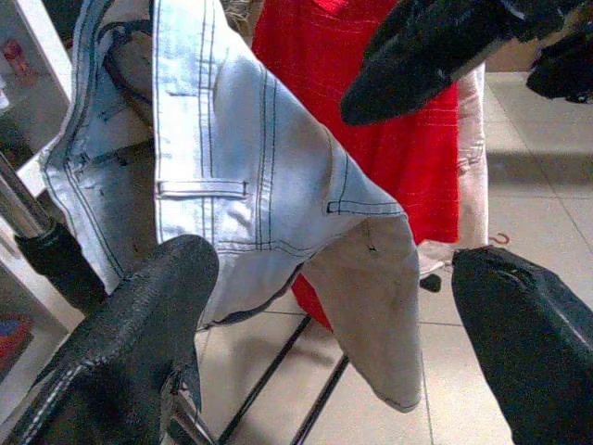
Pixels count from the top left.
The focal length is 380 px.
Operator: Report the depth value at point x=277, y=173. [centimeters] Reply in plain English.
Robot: Along the camera's viewing axis, point x=277, y=173 is 25.4 centimeters out.
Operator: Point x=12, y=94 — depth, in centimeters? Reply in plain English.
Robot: From the viewpoint of this photo, point x=12, y=94 is 77.0 centimeters away.
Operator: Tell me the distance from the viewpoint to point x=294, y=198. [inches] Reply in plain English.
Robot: Seen from the camera, point x=294, y=198 lies at a depth of 10.1 inches.
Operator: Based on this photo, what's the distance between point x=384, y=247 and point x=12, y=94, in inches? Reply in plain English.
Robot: distance from point x=384, y=247 to point x=12, y=94 is roughly 33.4 inches
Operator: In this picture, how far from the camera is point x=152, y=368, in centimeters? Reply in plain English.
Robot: The camera sees point x=152, y=368 at a depth of 6.8 centimeters.
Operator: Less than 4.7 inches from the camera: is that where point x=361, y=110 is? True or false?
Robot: False.
